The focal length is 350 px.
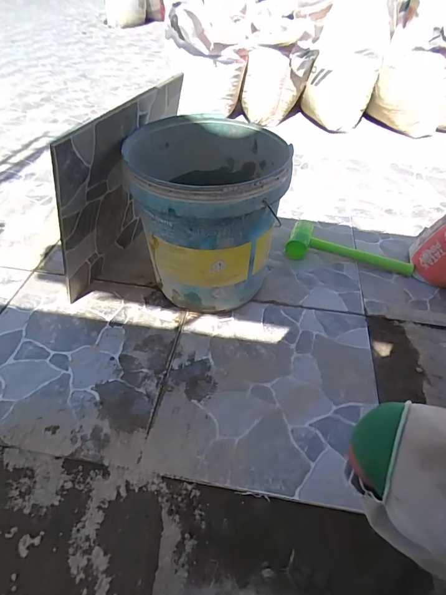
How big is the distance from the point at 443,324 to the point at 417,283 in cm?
12.4

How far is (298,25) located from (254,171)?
0.97 meters

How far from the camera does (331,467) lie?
0.57 meters

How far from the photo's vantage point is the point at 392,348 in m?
0.74

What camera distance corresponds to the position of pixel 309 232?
915 mm

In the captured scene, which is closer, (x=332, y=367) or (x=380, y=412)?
(x=380, y=412)

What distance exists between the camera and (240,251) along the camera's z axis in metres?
0.66

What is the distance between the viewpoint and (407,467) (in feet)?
1.22

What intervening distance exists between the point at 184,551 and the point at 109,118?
69.3cm

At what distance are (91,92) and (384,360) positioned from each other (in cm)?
167.5

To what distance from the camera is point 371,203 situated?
3.544ft

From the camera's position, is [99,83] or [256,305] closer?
[256,305]

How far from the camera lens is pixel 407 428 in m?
0.39

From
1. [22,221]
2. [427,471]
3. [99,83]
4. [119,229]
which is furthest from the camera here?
[99,83]

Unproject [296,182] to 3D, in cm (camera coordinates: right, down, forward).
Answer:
(24.9, -38.7, 117.2)

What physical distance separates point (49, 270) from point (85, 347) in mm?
275

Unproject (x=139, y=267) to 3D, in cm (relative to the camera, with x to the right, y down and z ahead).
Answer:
(-20.9, -7.6, 87.6)

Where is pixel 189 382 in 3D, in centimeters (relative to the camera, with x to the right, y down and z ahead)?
(-6.5, 16.3, 66.9)

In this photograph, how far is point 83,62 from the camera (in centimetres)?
187.6

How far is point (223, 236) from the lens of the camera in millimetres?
618

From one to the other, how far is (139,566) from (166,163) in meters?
0.72

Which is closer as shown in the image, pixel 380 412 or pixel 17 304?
pixel 380 412

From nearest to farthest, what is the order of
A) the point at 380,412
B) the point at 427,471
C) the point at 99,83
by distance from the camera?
the point at 427,471
the point at 380,412
the point at 99,83
